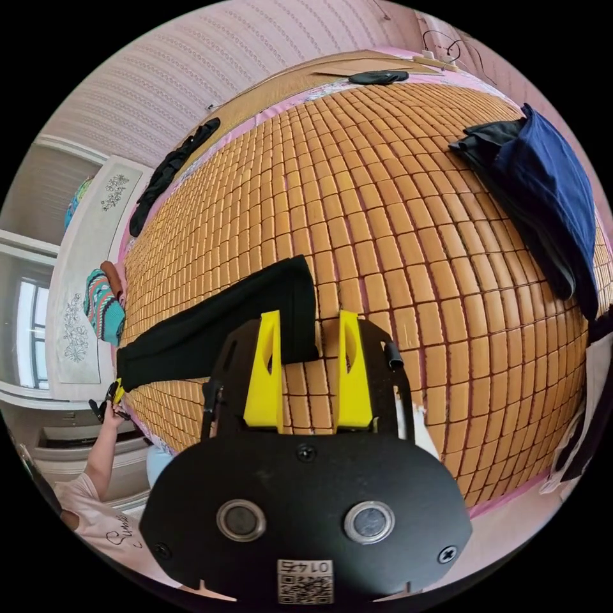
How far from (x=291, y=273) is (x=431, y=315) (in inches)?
6.10

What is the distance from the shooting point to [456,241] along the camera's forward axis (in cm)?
13.4

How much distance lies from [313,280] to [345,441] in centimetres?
16.6

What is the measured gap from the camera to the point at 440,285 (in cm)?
14.0

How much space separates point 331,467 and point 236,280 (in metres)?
0.25

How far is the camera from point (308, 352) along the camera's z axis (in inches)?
7.33

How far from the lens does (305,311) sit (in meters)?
0.19

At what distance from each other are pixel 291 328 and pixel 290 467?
0.524 ft

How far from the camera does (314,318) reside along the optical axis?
0.19m

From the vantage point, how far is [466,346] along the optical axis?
0.12 m

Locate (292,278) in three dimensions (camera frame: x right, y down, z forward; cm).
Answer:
(-1.7, -3.9, 20.3)

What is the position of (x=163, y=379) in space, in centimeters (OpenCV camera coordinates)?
(-32.3, 15.0, 30.7)

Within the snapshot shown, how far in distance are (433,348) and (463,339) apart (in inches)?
1.28

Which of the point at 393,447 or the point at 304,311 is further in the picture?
the point at 304,311

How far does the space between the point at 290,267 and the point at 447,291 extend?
168mm

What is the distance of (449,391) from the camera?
0.13 m

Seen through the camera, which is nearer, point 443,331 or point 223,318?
point 443,331

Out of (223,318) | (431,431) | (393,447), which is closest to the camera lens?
(393,447)

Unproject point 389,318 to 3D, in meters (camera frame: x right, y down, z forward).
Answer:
(0.077, 0.005, 0.158)

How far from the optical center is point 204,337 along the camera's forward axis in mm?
260

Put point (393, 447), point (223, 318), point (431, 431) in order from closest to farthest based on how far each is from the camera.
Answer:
point (393, 447), point (431, 431), point (223, 318)

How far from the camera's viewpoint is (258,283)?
0.22 metres

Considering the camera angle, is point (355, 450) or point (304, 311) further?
point (304, 311)
